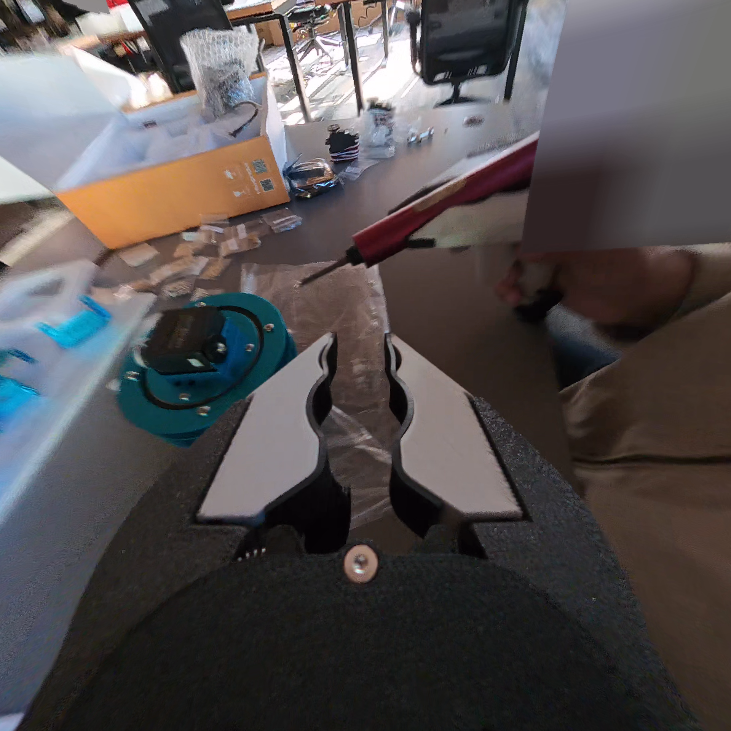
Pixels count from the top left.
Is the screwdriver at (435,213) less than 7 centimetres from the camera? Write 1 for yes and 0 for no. 0
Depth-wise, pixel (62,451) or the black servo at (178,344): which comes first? the black servo at (178,344)
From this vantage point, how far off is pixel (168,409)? roughly 19.6 centimetres
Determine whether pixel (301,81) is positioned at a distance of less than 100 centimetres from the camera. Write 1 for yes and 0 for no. 0
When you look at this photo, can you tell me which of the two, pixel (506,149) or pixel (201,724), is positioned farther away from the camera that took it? pixel (506,149)
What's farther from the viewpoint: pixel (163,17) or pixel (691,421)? pixel (163,17)
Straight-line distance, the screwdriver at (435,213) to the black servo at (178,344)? roughly 17.0 centimetres
